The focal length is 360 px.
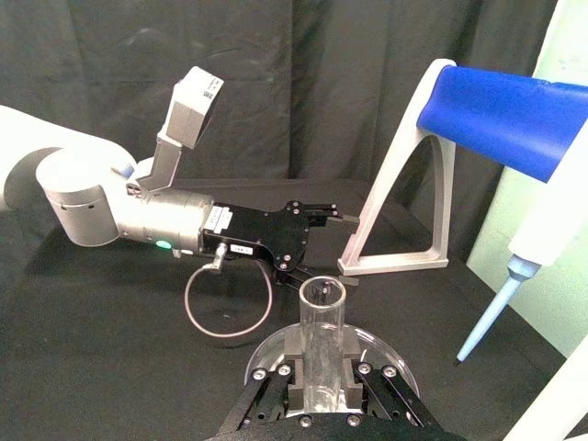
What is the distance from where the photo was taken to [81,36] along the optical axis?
2.051 ft

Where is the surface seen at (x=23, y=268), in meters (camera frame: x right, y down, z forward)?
(-0.340, 0.060, 0.451)

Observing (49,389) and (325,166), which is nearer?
(49,389)

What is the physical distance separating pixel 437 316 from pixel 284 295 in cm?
19.1

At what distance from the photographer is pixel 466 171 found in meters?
0.828

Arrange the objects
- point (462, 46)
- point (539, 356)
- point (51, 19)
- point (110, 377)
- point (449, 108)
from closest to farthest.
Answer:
point (110, 377)
point (449, 108)
point (539, 356)
point (51, 19)
point (462, 46)

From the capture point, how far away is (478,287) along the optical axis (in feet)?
1.649

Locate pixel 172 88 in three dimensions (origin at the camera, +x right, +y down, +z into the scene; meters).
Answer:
(-0.230, -0.252, 0.685)

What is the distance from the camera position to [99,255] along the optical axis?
0.491m

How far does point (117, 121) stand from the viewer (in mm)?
704

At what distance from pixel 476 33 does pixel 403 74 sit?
0.150 metres

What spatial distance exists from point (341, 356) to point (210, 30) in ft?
2.163

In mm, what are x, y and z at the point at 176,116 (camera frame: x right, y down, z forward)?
(-78, -71, 242)

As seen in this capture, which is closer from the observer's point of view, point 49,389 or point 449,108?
point 49,389

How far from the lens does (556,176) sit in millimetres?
225

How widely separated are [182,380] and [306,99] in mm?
585

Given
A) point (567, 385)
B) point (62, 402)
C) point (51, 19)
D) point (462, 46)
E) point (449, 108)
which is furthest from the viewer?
point (462, 46)

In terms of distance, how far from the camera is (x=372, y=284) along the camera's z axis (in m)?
0.493

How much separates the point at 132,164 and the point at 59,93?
430 millimetres

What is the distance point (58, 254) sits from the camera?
485 millimetres

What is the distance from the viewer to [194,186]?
74.3cm

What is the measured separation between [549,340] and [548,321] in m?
0.039
